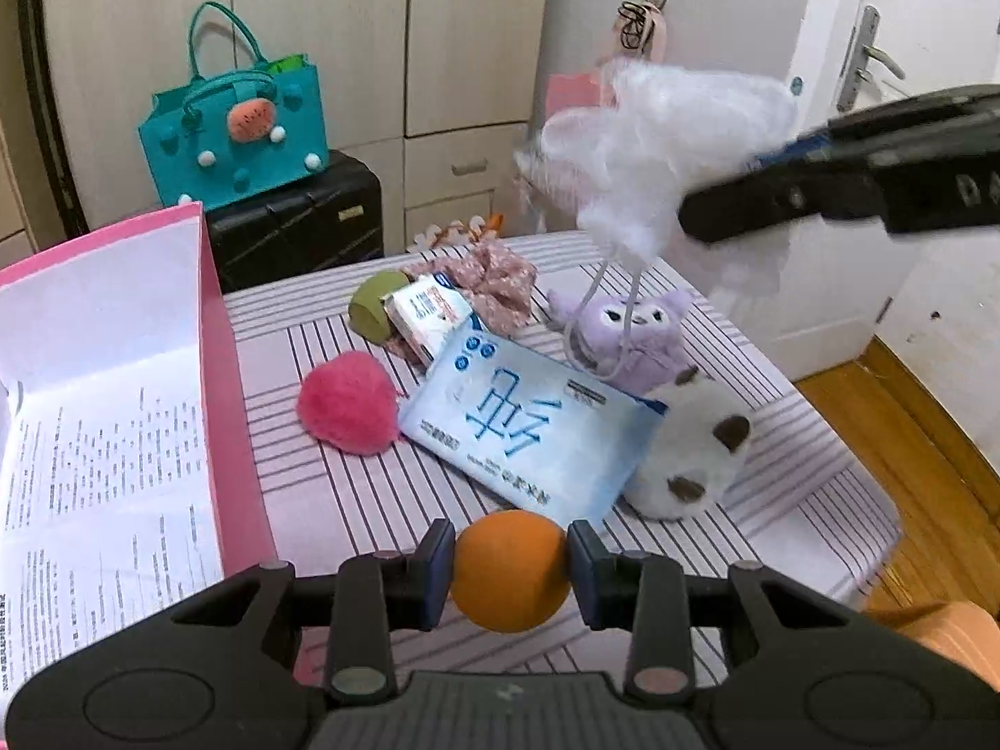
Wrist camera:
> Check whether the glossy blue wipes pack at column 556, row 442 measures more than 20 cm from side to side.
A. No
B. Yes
A.
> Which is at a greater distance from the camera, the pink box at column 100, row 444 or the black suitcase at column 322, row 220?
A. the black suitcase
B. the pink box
A.
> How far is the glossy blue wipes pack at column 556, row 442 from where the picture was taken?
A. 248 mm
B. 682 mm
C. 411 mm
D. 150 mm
A.
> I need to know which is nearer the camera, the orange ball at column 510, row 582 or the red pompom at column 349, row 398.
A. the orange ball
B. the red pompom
A.
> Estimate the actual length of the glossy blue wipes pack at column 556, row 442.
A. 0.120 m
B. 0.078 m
A.
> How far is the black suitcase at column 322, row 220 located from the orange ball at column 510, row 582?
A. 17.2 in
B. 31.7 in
B.
